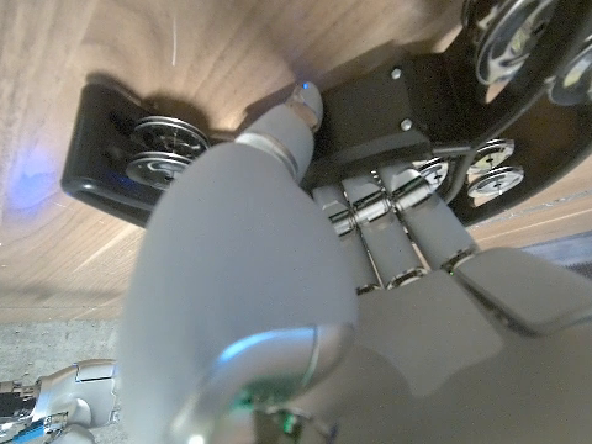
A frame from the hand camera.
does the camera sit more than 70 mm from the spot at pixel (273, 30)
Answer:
yes
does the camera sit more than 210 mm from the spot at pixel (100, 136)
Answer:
no
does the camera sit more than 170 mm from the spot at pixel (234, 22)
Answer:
no
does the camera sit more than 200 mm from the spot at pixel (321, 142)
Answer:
no
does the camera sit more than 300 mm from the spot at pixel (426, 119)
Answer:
no
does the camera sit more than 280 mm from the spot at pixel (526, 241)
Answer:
yes
